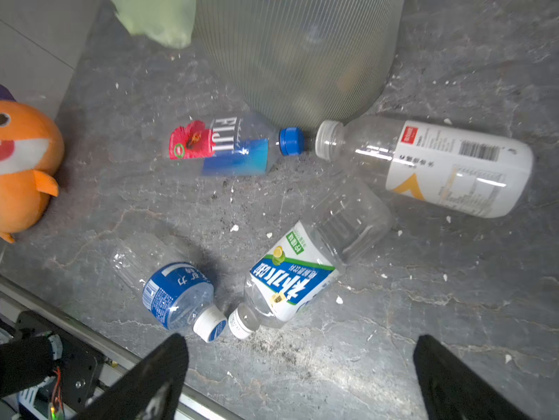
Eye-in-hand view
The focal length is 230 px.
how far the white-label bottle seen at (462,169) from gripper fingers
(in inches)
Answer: approximately 7.2 in
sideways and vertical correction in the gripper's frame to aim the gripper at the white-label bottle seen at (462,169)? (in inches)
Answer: 5.1 in right / 1.1 in up
